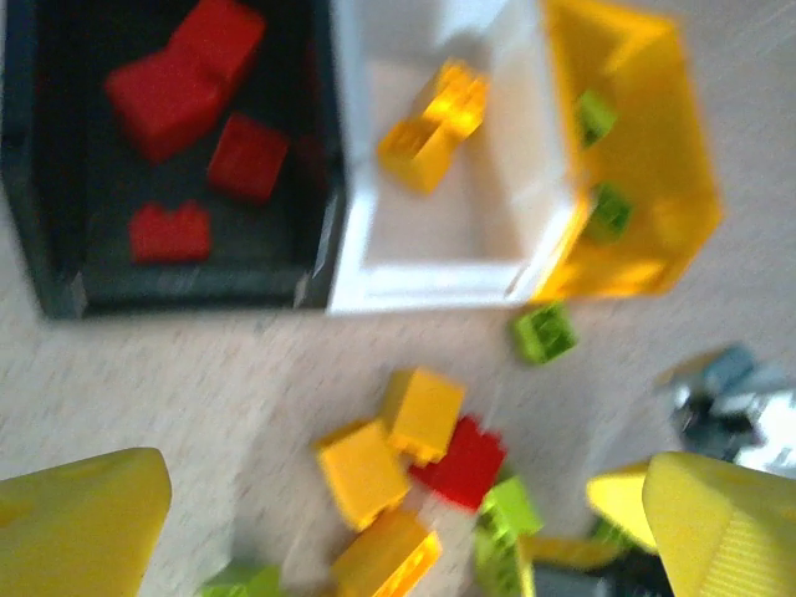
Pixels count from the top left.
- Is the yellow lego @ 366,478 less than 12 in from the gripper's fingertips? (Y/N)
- Y.
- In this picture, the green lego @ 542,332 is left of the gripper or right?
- Going by the photo, right.
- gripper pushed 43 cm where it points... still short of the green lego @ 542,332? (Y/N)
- N.
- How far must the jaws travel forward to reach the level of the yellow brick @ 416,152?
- 9 in in the pointing direction.
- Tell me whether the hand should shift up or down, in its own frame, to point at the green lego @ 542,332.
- Move down.
